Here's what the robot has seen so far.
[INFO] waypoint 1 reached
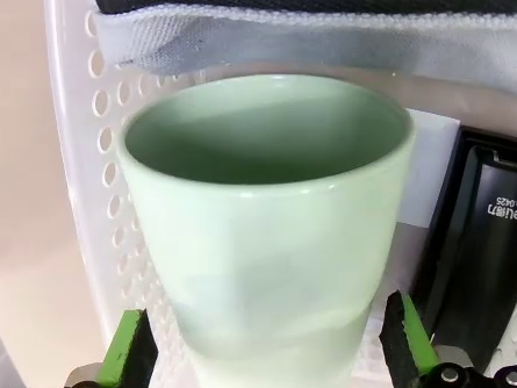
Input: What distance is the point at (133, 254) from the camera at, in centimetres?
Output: Approximately 15.4 cm
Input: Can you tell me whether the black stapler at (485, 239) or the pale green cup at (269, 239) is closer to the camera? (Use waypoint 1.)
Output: The pale green cup
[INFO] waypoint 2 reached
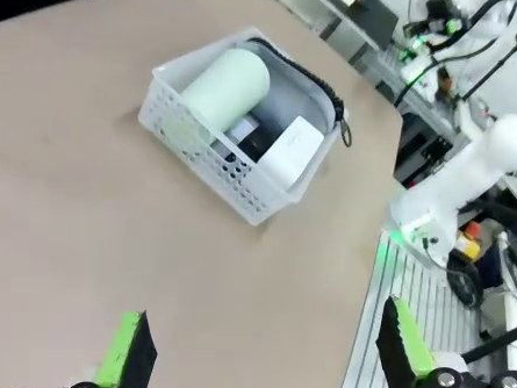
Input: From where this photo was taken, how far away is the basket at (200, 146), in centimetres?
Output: Approximately 45.8 cm
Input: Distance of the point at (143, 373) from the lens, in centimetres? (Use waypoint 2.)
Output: Approximately 12.6 cm
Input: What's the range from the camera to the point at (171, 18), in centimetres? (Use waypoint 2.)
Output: Approximately 64.6 cm
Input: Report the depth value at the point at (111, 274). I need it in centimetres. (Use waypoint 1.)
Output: Approximately 14.6 cm
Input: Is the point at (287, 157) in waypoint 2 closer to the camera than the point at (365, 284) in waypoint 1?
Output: No
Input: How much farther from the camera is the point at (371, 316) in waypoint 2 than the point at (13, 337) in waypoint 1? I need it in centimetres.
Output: 39.2 cm
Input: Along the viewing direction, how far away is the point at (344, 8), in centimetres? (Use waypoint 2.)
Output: Approximately 164.3 cm
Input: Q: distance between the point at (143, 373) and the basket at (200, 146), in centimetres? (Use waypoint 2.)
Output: Approximately 35.0 cm
